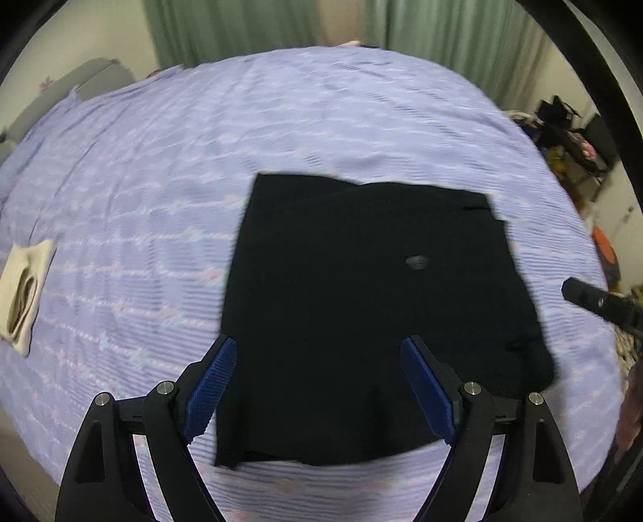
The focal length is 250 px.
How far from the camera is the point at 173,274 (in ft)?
0.802

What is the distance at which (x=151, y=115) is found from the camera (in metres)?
0.468

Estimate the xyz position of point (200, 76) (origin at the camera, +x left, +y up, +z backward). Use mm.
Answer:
(449, 744, -633)

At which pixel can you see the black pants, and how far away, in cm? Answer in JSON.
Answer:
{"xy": [373, 304], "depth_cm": 22.4}

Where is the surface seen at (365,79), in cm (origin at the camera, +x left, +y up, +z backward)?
(-12.5, 52.2, -51.0)

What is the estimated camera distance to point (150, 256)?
258 millimetres

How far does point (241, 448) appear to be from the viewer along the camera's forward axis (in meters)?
0.162

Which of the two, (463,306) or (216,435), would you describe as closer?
(216,435)

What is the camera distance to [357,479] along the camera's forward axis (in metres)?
0.155

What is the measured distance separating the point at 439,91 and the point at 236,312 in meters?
0.785

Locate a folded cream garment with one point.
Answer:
(24,292)

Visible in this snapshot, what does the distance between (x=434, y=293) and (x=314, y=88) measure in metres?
0.510

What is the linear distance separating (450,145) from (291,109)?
30.6cm

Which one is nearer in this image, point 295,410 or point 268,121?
point 295,410

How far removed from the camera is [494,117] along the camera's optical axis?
496mm

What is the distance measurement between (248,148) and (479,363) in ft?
1.361

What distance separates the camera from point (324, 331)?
213 mm

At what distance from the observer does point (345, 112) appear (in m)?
0.392

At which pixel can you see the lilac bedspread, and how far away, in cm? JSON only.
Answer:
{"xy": [160, 160], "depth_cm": 34.5}
